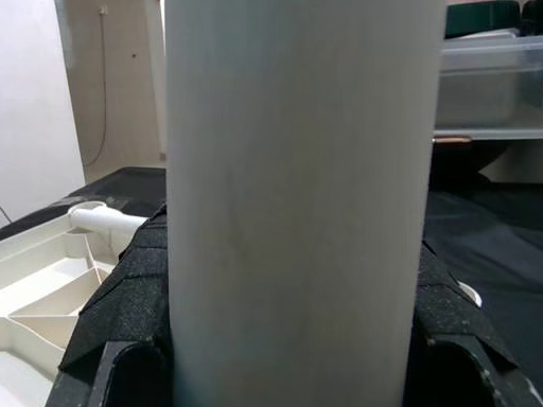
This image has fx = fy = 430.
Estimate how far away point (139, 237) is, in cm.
7.8
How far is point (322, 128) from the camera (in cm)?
5.1
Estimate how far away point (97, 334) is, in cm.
6.0
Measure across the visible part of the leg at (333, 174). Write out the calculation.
Actual size ≈ 3.6 cm
Opposite edges: (167, 174), (427, 174)
Size in the image = 427 - 167 = 260 px
